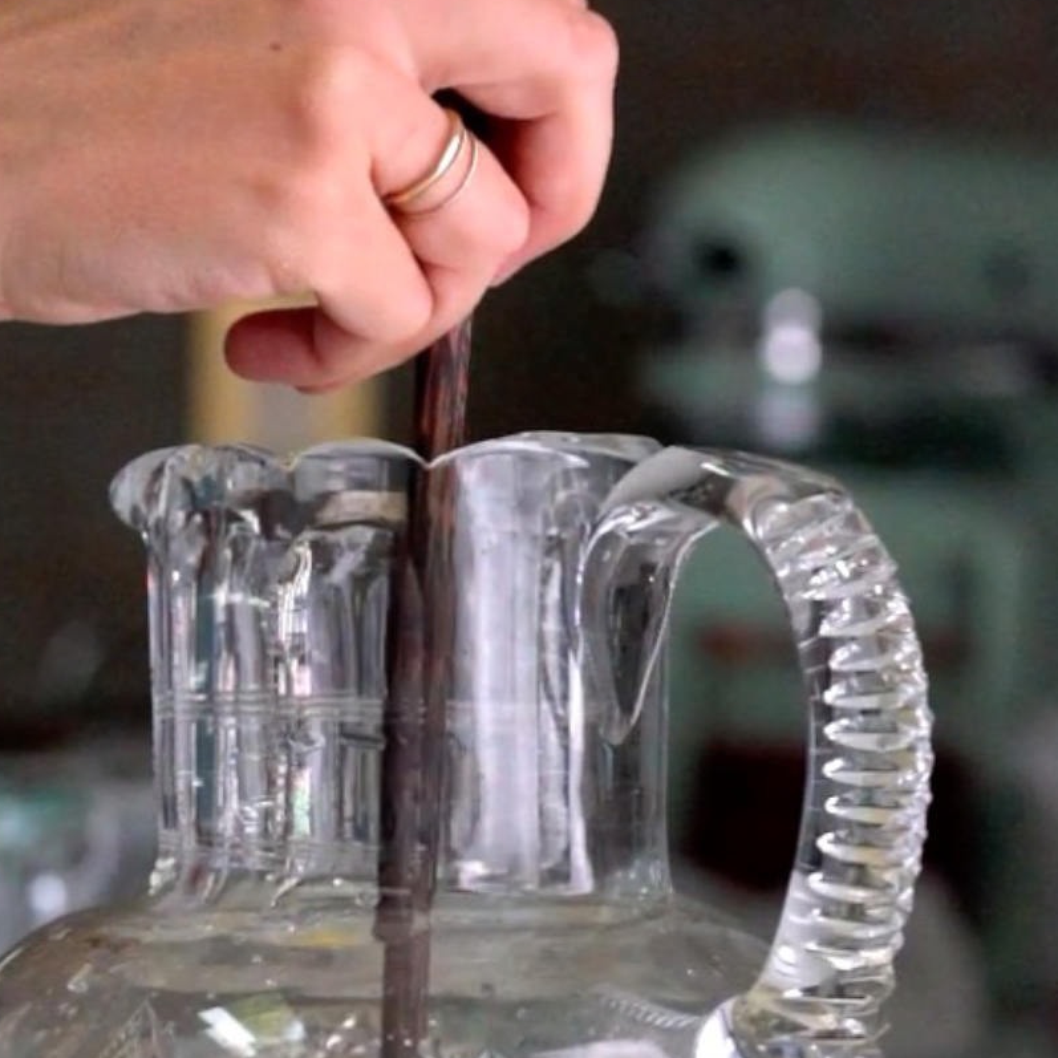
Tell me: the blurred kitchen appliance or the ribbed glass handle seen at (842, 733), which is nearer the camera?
The ribbed glass handle, by the look of it.
